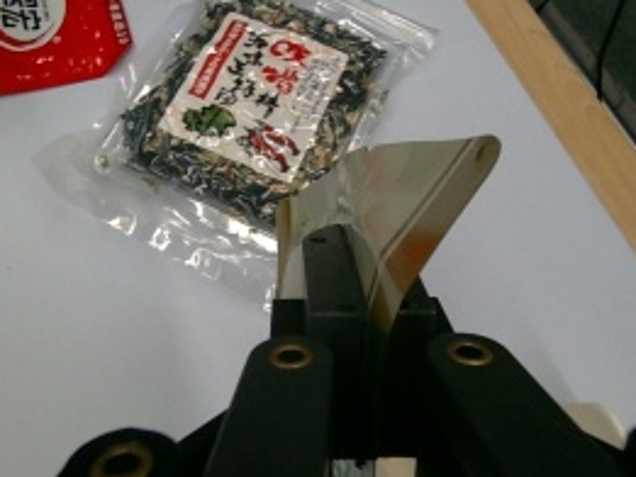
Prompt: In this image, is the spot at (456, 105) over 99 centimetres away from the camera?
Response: no

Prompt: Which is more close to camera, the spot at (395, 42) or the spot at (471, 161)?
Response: the spot at (471, 161)

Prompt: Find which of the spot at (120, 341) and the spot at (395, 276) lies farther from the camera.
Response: the spot at (120, 341)

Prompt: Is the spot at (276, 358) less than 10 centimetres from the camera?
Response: yes

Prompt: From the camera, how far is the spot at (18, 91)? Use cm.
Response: approximately 36.9 centimetres

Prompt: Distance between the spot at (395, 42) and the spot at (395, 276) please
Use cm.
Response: approximately 37.2 centimetres

